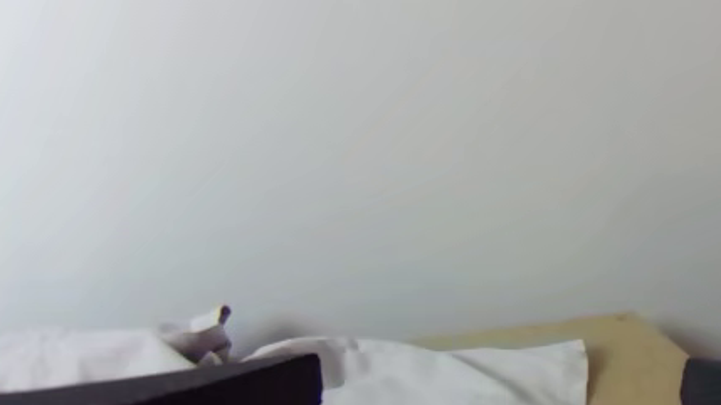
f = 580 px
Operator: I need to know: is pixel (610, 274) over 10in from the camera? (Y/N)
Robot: Y.
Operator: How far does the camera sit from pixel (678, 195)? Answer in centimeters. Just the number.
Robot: 57.1
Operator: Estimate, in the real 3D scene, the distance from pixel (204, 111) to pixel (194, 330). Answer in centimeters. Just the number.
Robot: 21.5
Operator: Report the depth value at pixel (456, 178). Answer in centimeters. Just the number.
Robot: 57.5
